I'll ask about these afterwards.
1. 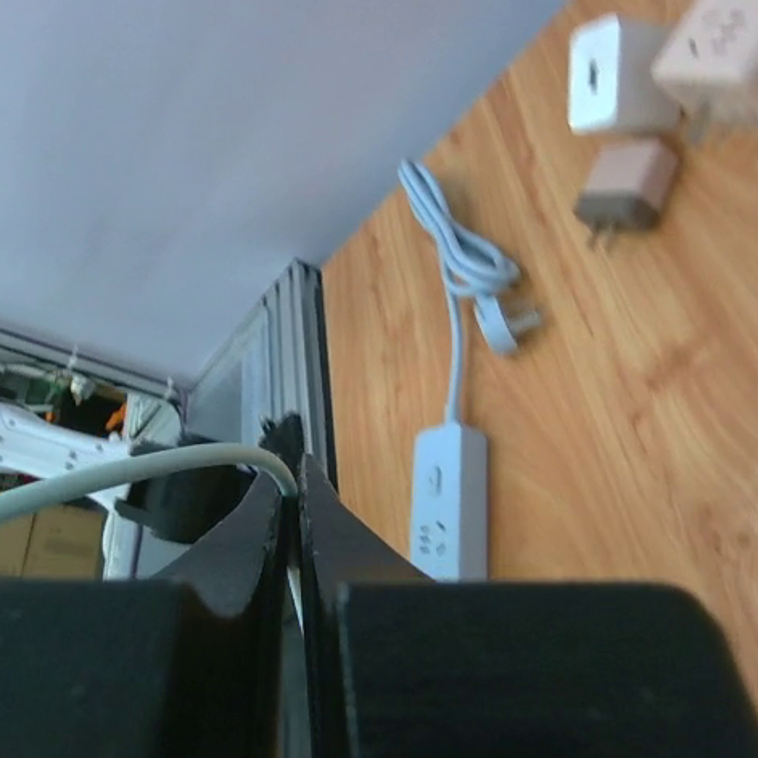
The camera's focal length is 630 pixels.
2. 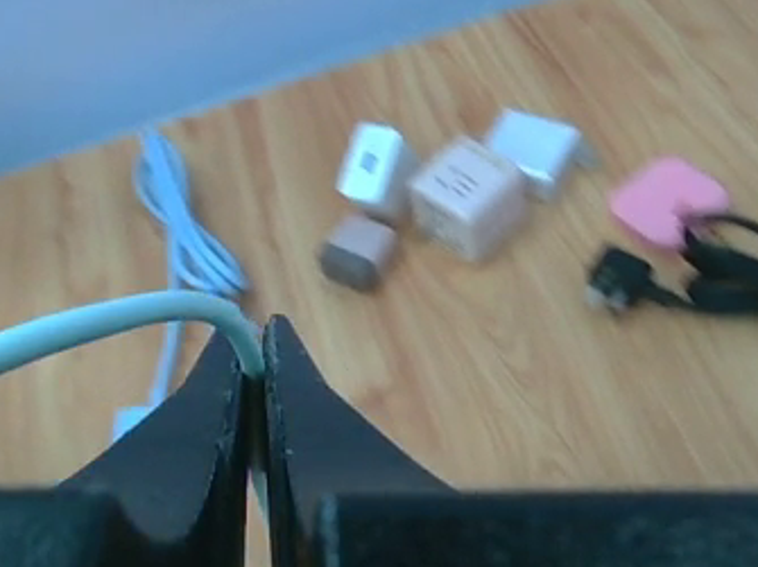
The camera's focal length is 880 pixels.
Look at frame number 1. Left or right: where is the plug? right
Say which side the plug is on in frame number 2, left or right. right
